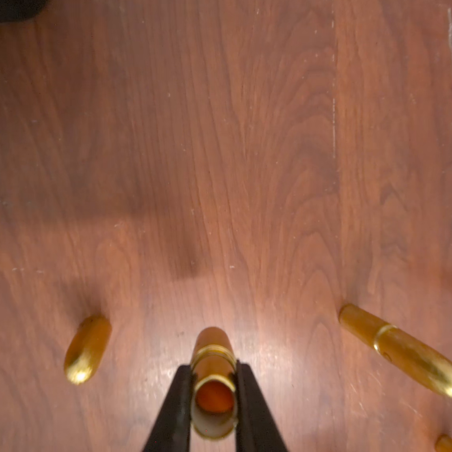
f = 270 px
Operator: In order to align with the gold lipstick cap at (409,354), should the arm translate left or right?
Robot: right
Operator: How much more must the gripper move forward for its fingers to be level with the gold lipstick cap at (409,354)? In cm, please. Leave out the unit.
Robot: 3.6
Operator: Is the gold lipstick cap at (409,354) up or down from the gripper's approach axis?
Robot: down
